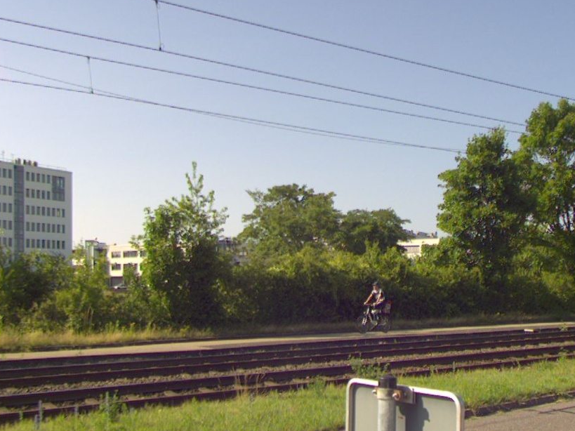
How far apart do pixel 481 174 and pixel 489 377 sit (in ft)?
75.6

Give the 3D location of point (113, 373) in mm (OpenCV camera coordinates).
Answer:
(-3354, 2932, 13257)

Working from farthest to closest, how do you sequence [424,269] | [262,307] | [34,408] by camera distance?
[424,269]
[262,307]
[34,408]

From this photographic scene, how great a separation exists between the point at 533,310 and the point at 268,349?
72.6ft

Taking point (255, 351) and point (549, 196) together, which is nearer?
point (255, 351)

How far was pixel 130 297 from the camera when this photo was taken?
24883 mm

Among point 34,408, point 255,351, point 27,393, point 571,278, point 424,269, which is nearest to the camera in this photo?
point 34,408

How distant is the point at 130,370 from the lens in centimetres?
1491

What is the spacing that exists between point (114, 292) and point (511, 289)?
69.5 ft

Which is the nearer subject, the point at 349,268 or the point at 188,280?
the point at 188,280

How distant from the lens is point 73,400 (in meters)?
10.8

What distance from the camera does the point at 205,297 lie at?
24.9 metres

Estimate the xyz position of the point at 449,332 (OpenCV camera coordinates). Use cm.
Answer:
(587, 407, 2488)

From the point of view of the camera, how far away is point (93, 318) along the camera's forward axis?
82.3 ft

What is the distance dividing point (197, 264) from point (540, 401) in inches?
658

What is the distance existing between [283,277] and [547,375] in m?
16.4

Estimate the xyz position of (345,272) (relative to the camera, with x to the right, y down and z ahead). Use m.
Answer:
(2.45, 2.33, 29.16)

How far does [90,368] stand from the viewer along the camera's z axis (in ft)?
47.7

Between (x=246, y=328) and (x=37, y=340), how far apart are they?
745cm

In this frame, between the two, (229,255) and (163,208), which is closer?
(163,208)

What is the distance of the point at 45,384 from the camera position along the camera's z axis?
12468 mm

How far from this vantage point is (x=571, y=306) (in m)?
37.9

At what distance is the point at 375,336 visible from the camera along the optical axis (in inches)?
905
